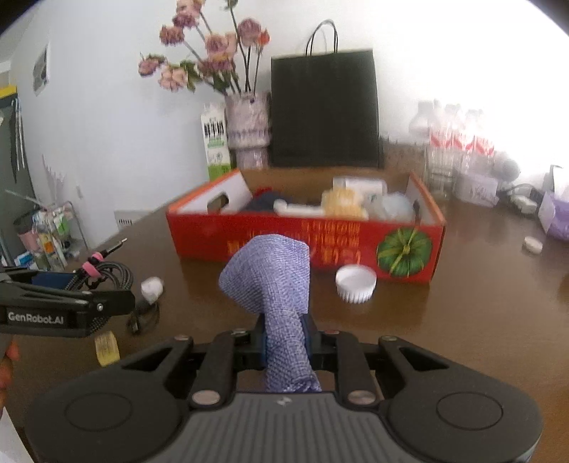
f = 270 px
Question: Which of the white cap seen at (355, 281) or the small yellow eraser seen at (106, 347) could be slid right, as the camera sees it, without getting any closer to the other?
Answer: the white cap

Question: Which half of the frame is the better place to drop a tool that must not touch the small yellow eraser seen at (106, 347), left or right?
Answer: right

